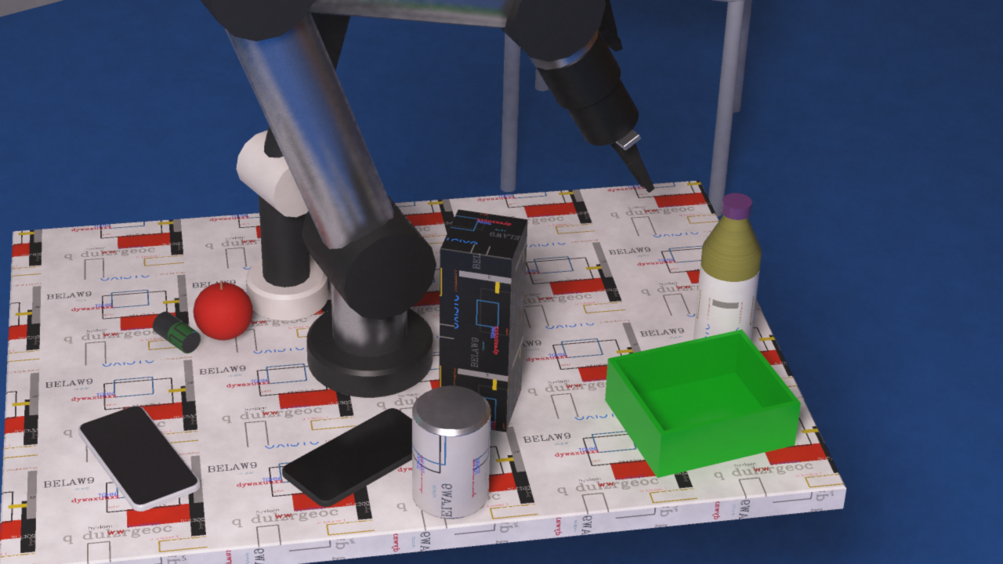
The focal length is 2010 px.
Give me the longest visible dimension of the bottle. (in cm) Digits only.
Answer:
15
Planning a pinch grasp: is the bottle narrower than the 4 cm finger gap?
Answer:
No
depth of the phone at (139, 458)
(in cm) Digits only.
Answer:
197
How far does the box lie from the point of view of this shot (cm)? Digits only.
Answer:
195
